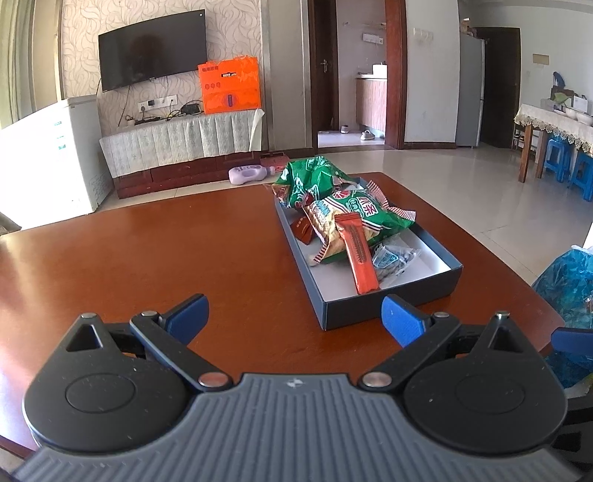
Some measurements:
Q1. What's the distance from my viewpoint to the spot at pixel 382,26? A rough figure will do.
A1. approximately 118 inches

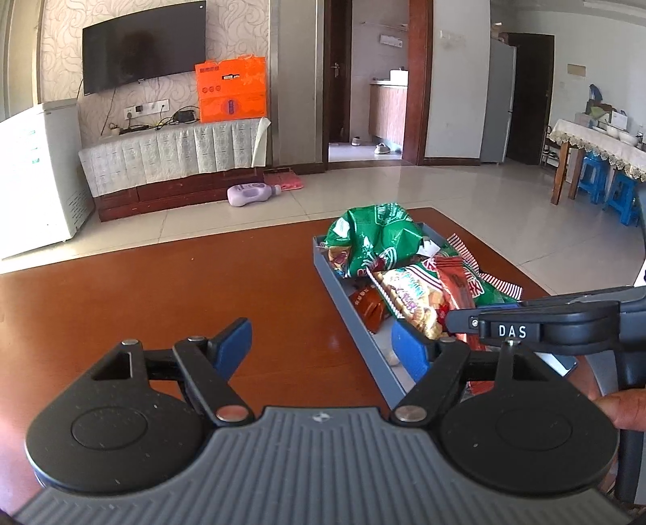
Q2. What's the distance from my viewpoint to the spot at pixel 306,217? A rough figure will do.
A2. approximately 63 inches

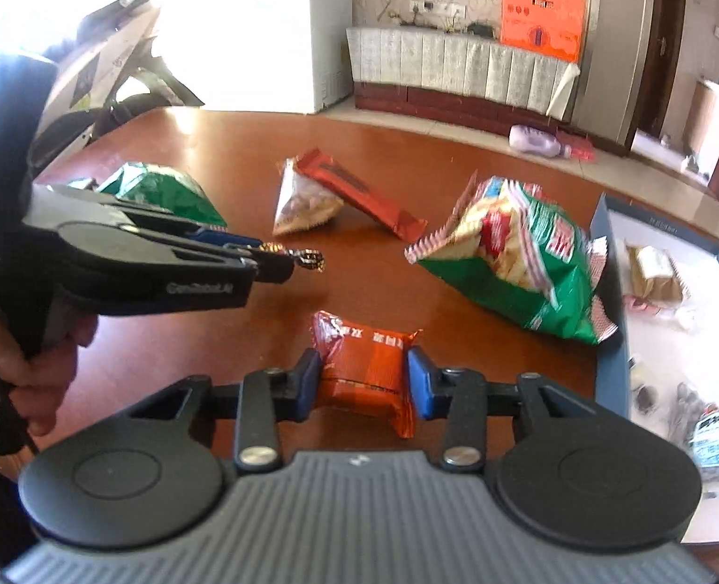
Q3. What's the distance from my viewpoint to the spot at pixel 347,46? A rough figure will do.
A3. approximately 68 inches

